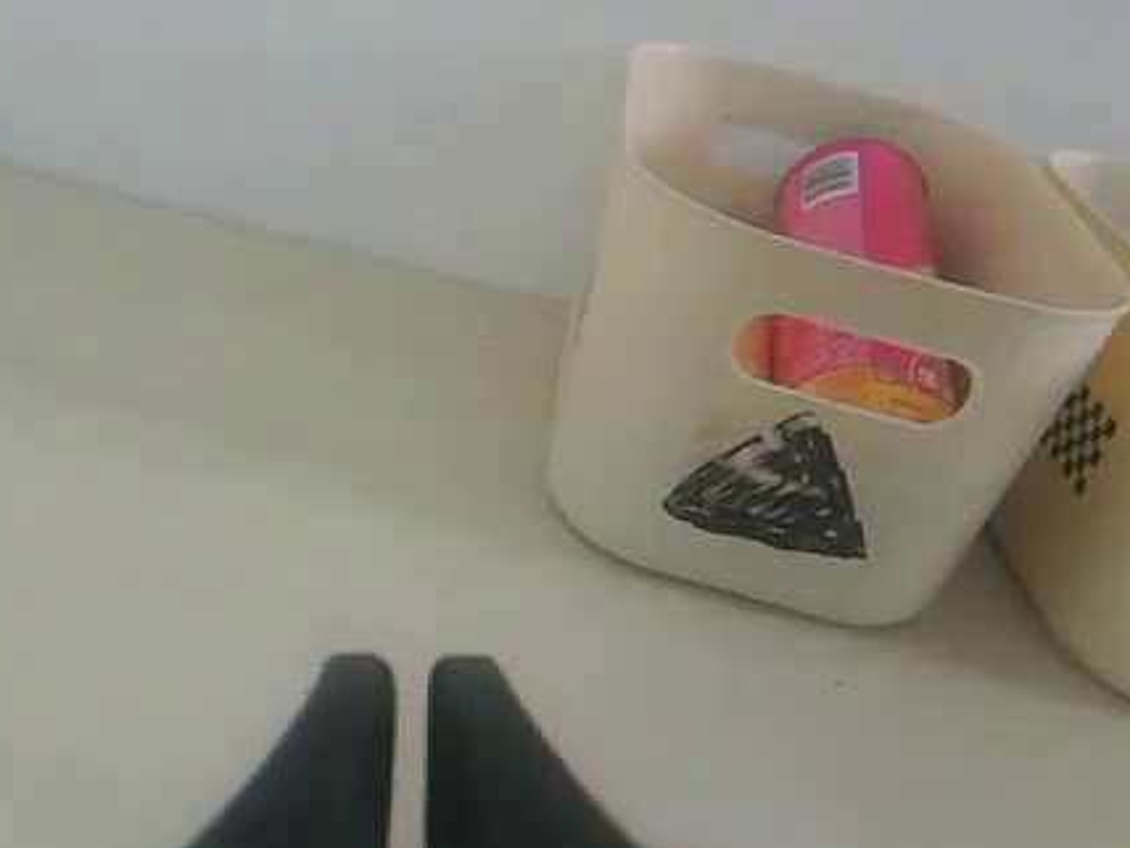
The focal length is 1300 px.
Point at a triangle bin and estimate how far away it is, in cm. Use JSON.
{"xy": [634, 437], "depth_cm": 46.2}
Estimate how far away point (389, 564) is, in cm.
45.8
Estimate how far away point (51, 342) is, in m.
0.534
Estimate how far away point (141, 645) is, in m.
0.393
